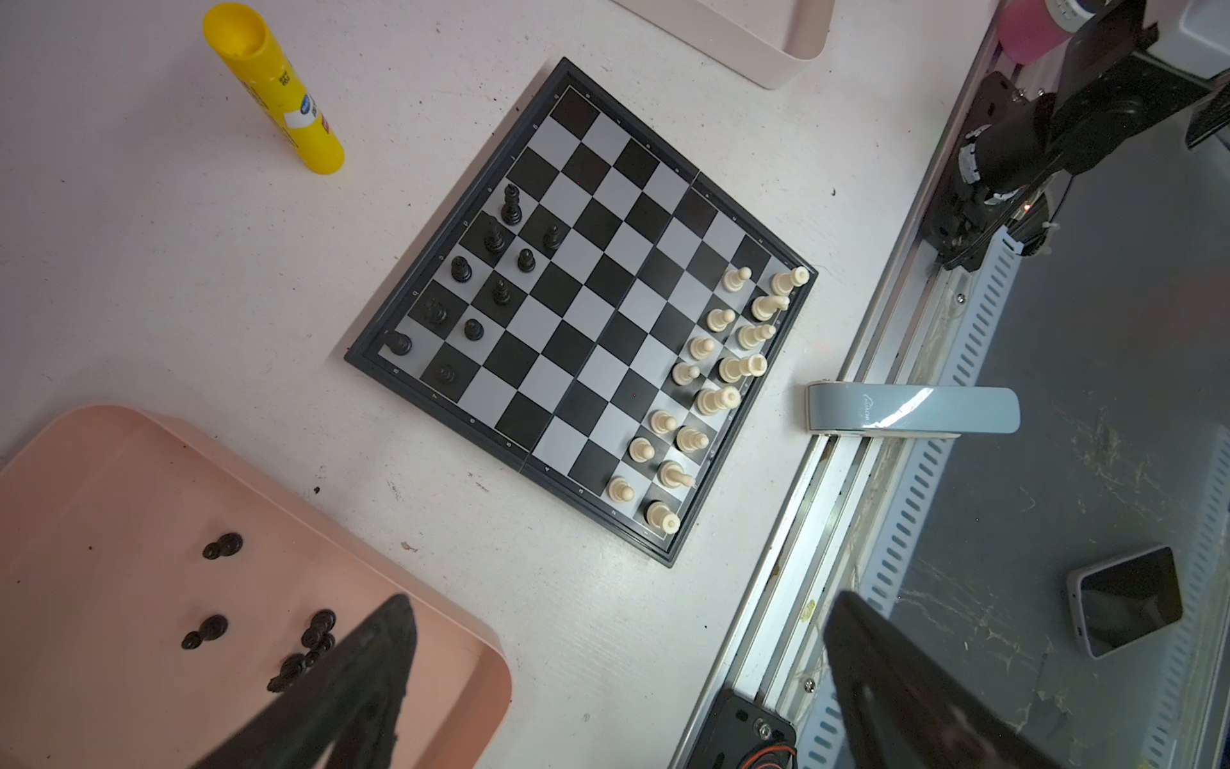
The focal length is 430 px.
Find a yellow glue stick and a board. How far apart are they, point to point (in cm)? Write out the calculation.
Yellow glue stick: at (241, 38), depth ≈ 19.7 cm
Board: at (548, 391), depth ≈ 29.0 cm
Offset in the image plane ≈ 19.9 cm
Depth offset = 29.0 - 19.7 = 9.3 cm
Distance = √(offset in the image plane² + depth offset²) = √(19.9² + 9.3²) = 22.0 cm
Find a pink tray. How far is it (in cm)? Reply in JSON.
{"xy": [122, 489], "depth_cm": 24.3}
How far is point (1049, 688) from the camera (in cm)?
40.1
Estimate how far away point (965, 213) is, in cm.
40.2
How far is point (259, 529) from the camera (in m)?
0.258
